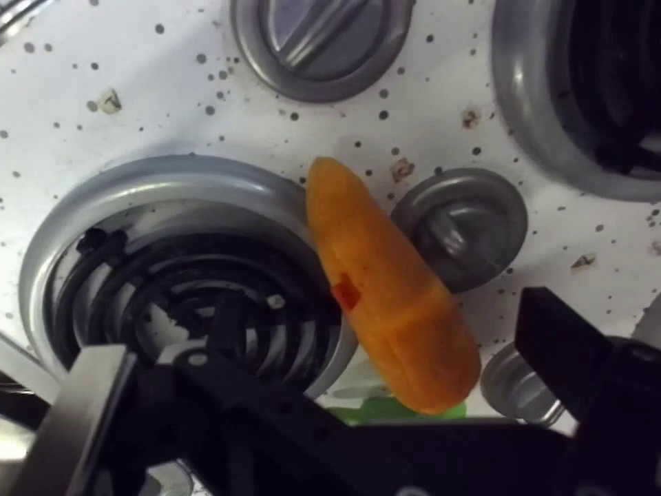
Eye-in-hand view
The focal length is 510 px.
i need the depth for the spot at 434,109
Measure in centimeters. No need to be exact.
=> 17 centimeters
The orange carrot toy at 389,292 or the spot at 466,443, which one's closer?
=> The spot at 466,443
Out of the spot at 14,389 and the spot at 545,69, which is closer in?
=> The spot at 545,69
Measure the orange carrot toy at 389,292 to the spot at 466,443, straight line. Measure in centimeters. No need to be exact.
=> 7 centimeters
Give me the range from the camera to the spot at 349,233. Measure in centimeters. No need to be exact.
=> 16 centimeters
